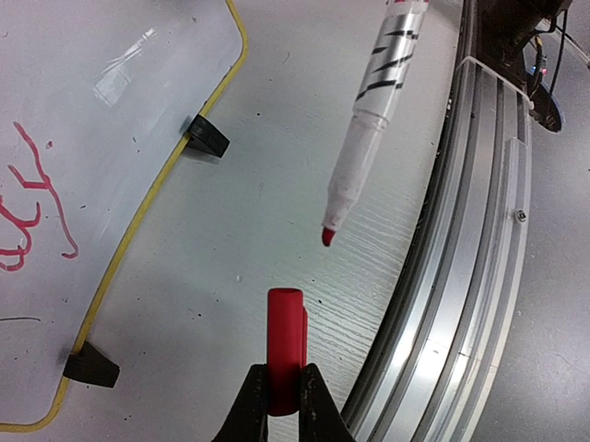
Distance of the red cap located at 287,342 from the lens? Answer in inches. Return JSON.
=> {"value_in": 3.5}
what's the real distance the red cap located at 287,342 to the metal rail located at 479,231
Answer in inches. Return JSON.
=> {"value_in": 7.4}
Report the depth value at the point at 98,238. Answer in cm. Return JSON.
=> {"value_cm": 14.3}
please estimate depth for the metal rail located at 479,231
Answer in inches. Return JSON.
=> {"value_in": 8.1}
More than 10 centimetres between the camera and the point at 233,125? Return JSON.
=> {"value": true}
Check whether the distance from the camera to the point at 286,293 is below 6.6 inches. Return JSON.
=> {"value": true}
